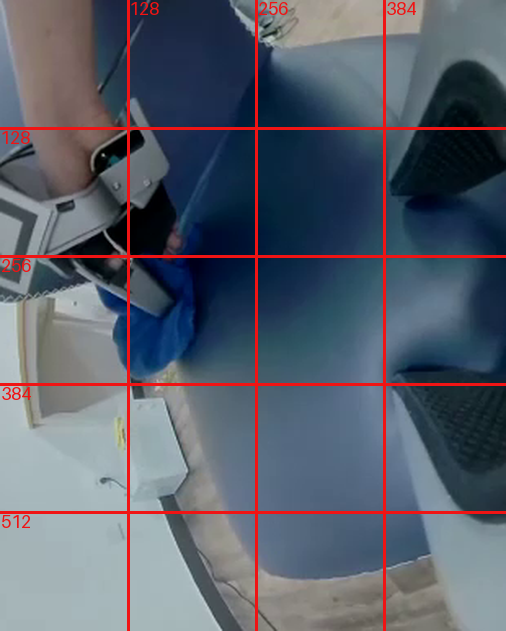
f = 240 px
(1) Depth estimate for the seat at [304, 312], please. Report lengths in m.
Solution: 0.143 metres.
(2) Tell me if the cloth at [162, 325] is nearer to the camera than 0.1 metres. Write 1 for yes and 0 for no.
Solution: 0
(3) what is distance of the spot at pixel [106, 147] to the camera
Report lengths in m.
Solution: 0.133 metres.
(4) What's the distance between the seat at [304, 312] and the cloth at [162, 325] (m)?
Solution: 0.151 metres.
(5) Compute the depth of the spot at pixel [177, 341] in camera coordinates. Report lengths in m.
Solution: 0.236 metres.
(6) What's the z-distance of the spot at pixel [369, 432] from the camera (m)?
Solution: 0.106 metres.
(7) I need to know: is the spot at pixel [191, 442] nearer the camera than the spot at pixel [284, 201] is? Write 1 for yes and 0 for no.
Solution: 0
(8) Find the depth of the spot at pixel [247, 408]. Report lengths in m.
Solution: 0.175 metres.
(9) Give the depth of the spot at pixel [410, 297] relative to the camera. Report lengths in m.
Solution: 0.097 metres.
